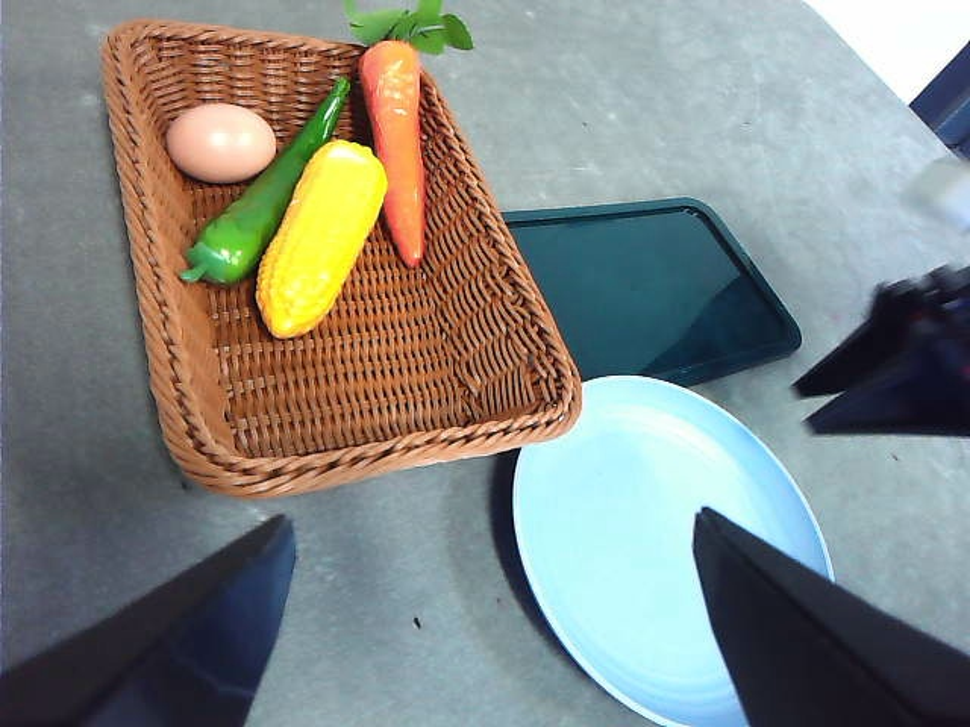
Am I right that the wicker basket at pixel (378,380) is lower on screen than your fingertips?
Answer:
no
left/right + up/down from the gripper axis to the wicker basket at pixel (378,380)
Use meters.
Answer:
left 0.066 m / down 0.070 m
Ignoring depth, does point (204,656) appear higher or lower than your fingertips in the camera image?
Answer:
lower
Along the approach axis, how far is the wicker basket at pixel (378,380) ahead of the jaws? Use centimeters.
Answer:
24.5 cm
